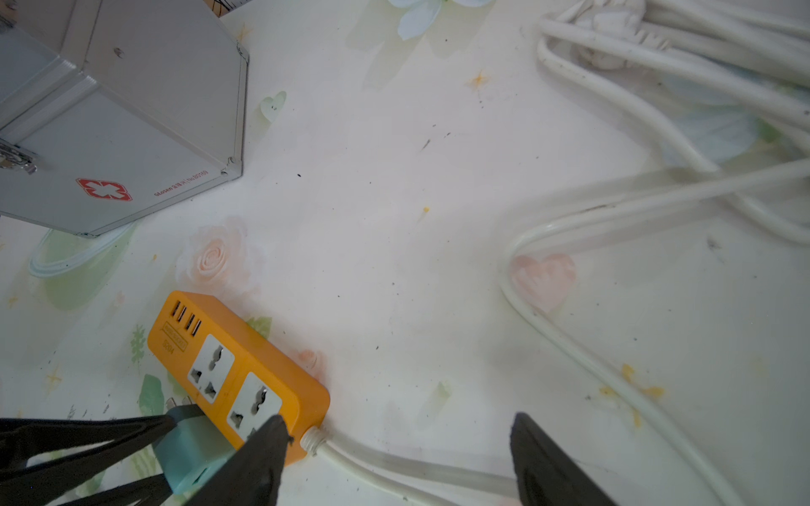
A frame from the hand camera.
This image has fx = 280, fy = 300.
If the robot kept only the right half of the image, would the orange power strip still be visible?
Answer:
No.
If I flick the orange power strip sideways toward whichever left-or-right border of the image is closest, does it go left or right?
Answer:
Left.
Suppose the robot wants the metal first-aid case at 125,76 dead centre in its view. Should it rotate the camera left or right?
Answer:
Left.
